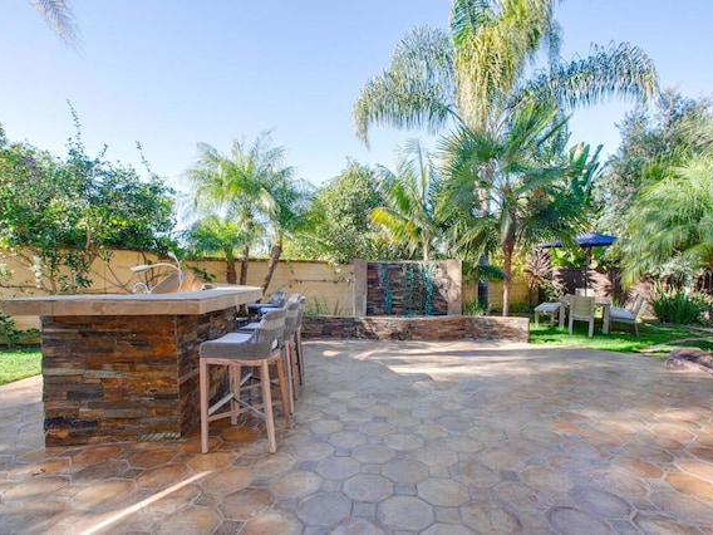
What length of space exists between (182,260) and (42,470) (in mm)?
5949

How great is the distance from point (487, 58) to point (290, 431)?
8378 millimetres

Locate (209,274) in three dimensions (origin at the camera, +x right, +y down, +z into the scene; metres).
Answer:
(-3.58, 0.17, 8.49)

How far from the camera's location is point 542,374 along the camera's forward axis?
15.4 ft

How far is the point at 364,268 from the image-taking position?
762 centimetres

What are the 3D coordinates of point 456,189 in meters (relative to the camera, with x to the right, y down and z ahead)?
(1.98, -1.55, 6.88)

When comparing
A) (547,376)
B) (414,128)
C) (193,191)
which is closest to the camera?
(547,376)

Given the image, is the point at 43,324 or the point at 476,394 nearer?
the point at 43,324

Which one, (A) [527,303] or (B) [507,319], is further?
(A) [527,303]

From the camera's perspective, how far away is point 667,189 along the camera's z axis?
4469mm

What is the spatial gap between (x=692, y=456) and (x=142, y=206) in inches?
334

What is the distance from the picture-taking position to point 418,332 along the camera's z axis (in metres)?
7.16

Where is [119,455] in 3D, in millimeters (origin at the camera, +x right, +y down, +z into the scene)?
(-1698, 1348, 2508)

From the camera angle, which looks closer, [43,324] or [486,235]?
[43,324]

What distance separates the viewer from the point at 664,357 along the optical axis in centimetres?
577

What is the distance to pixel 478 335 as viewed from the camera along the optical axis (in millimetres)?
7347

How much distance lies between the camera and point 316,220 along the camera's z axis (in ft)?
26.3

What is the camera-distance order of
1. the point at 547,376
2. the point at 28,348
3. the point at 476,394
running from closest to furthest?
the point at 476,394 < the point at 547,376 < the point at 28,348

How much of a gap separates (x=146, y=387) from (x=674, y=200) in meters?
6.14

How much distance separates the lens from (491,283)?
429 inches

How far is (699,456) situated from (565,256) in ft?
36.7

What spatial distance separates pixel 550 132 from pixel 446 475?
700 cm

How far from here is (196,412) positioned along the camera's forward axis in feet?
9.85
